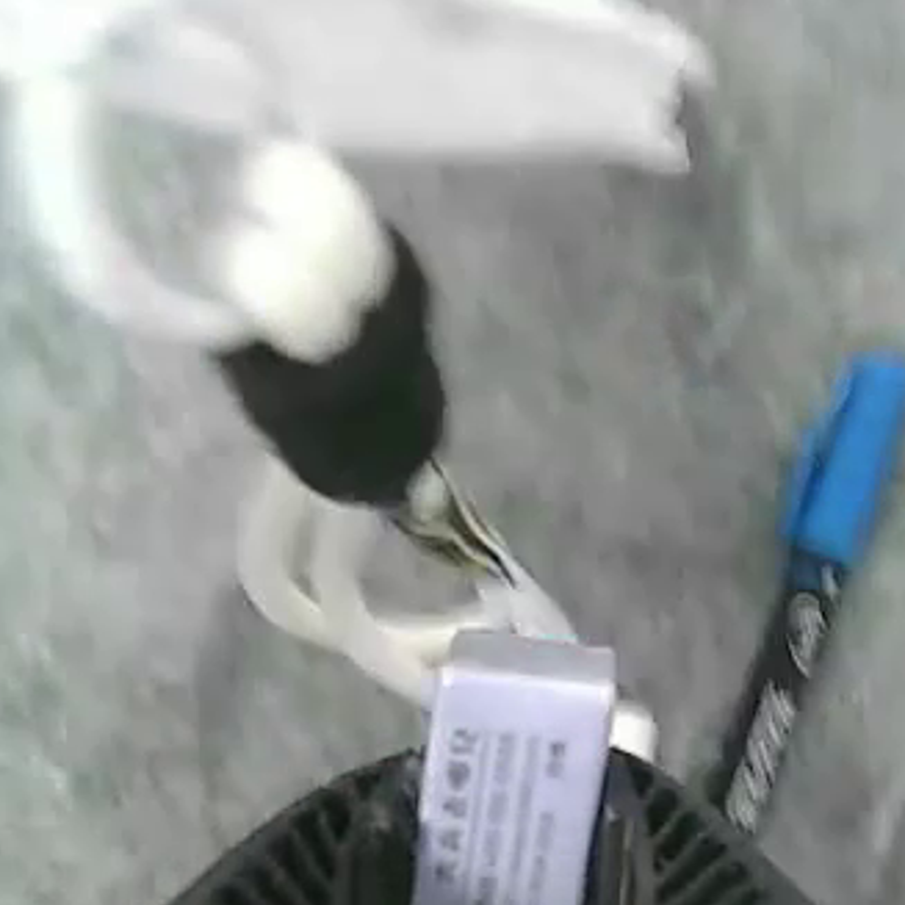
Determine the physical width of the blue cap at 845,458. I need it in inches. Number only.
0.7

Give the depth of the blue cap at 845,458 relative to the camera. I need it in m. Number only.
0.234

